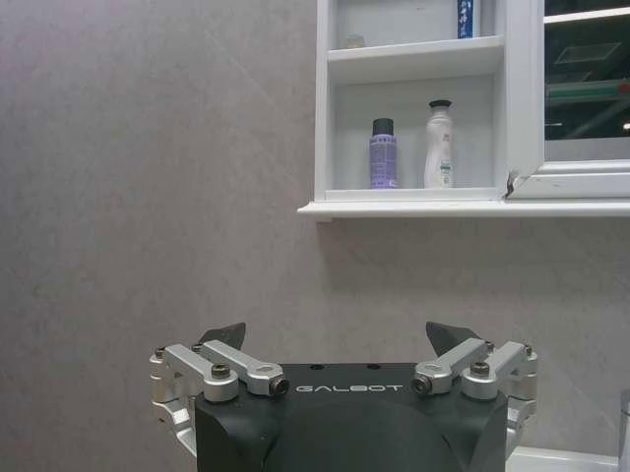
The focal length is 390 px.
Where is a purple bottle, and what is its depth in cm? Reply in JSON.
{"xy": [381, 153], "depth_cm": 61.1}
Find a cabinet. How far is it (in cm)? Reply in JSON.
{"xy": [464, 208], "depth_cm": 52.9}
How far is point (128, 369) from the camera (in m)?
0.778
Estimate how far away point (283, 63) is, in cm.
72.0
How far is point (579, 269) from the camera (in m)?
0.602
